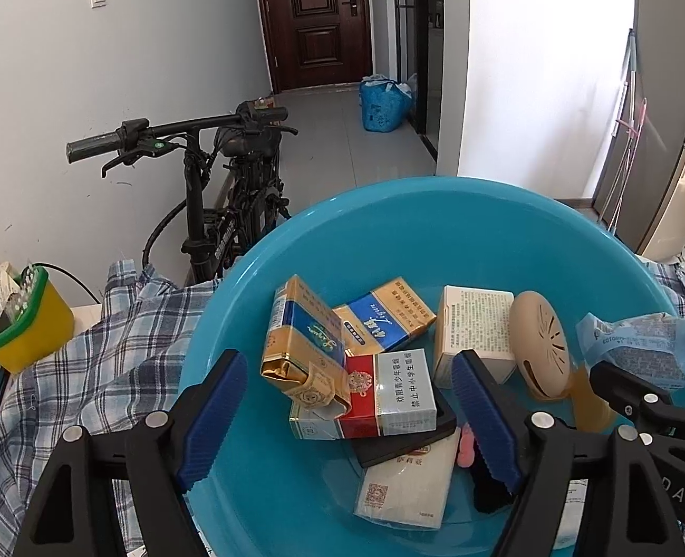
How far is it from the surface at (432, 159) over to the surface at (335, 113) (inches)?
It's about 48.6 in.
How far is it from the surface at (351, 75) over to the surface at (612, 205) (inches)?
It's about 125.6 in.
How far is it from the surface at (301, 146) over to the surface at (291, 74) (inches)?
It's about 70.2 in.
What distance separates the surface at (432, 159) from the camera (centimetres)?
The camera is 197.4 cm from the surface at (432, 159).
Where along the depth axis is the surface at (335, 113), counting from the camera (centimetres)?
Depth: 271.2 cm.
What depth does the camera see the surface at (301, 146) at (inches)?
88.6 in or so.
